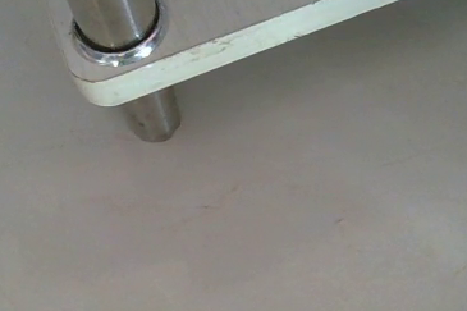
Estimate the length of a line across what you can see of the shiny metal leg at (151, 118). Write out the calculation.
True size ~ 2.2 cm
Edges: (129, 127), (178, 109)
Apparent size = sqrt((178 - 129)**2 + (127 - 109)**2) = 52 px
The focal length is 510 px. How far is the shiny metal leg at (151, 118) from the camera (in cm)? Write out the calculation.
Depth = focal length * true size / apparent size = 510 * 2.2 / 52 = 21.6 cm
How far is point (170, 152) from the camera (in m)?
0.213
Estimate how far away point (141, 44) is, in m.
0.153
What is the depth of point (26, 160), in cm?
22.0
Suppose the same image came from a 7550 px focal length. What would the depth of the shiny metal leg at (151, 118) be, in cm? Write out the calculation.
Depth = focal length * true size / apparent size = 7550 * 2.2 / 52 = 319.4 cm
